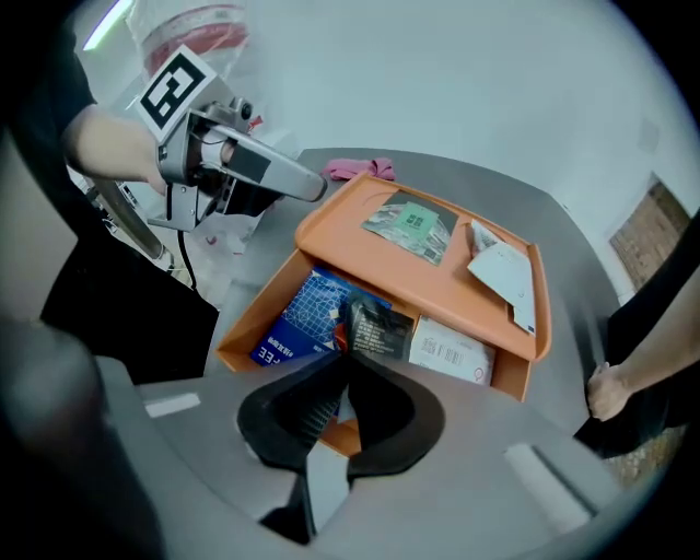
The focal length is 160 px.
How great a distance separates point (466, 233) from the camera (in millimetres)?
149

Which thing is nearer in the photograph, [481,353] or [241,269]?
[481,353]

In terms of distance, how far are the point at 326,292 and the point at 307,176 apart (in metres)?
0.114

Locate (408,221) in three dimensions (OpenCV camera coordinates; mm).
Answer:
(59, -53, 155)

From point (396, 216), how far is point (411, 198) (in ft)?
0.134

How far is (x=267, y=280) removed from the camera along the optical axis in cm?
20.4

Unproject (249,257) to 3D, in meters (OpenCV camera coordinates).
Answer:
(-0.149, -0.025, 0.224)

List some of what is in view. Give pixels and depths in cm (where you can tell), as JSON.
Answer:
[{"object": "blue packet", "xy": [300, 317], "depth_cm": 16.1}, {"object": "dark packet", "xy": [380, 327]}, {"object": "two-level box", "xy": [461, 286], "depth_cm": 11.8}, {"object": "green packet", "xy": [409, 224], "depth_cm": 15.3}, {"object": "white labelled packet", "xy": [451, 349], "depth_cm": 14.2}]

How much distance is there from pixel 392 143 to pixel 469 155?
29.7 centimetres

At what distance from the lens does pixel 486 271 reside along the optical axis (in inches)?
4.06

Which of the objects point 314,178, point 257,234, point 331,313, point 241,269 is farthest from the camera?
point 257,234

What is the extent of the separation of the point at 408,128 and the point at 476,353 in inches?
24.27

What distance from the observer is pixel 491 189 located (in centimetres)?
35.9

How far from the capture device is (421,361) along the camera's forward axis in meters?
0.138

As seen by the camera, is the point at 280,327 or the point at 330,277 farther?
the point at 330,277

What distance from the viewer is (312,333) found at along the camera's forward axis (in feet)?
0.510

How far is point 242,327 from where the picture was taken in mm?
120

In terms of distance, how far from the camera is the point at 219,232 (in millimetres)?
344
